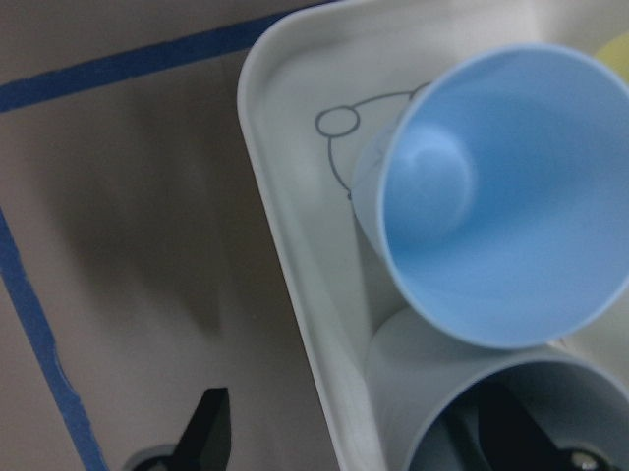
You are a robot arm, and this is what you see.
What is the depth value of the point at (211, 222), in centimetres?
~18.5 centimeters
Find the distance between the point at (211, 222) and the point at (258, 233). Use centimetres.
~1.9 centimeters
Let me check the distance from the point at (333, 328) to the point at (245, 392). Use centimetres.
~4.8 centimeters
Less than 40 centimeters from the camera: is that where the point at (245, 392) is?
yes
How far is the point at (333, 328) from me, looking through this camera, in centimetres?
~19.8 centimeters
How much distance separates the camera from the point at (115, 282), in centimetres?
~18.4 centimeters
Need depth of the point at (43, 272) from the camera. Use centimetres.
~17.9 centimeters
